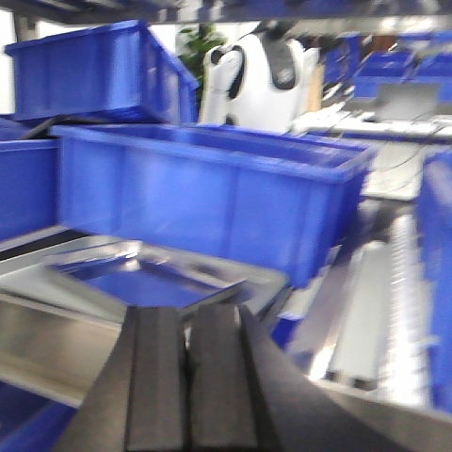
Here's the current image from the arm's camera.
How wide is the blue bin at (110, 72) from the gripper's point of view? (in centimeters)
17.8 centimeters
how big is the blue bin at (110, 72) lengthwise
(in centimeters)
42.1 centimeters
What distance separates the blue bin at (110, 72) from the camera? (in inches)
37.2 inches
